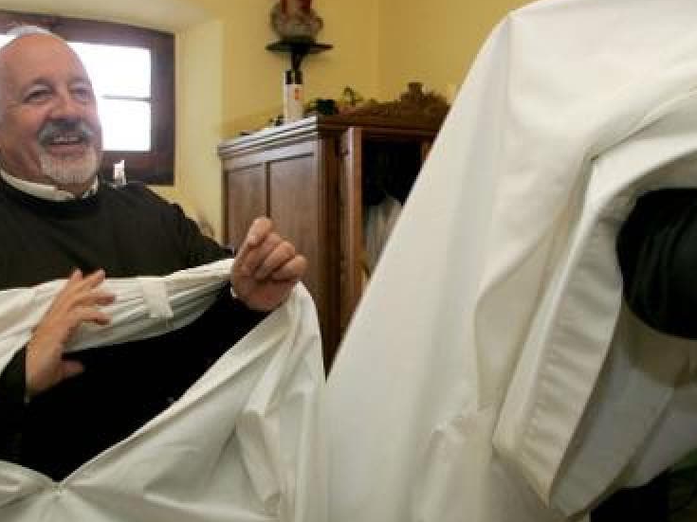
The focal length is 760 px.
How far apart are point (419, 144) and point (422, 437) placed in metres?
1.69

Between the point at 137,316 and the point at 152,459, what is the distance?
0.74 feet

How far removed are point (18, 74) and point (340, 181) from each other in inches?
46.2

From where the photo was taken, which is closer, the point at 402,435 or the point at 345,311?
the point at 402,435

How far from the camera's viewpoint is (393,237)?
3.39 feet

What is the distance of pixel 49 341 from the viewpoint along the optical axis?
42.8 inches

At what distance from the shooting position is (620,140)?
0.73 meters

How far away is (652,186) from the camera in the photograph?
732 mm

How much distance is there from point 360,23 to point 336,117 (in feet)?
3.59

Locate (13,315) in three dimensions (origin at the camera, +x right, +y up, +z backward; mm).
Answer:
(-495, -81, -1129)

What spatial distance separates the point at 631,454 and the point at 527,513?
15 cm

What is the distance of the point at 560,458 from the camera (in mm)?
821

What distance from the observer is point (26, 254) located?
1.42 m

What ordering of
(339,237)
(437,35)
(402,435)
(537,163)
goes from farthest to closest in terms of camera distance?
(437,35) > (339,237) > (402,435) > (537,163)

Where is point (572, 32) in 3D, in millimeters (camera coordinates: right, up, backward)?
(262, 267, -883)

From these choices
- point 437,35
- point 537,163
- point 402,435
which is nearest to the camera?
point 537,163

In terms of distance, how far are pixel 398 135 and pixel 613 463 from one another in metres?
1.72

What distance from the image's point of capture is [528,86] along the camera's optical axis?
0.86 m

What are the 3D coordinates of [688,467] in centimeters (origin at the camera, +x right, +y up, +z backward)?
(100, -61, -230)

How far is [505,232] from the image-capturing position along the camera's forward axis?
32.2 inches

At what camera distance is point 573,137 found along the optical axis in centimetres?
75

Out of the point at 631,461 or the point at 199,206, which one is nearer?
the point at 631,461

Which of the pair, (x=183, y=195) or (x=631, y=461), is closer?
(x=631, y=461)
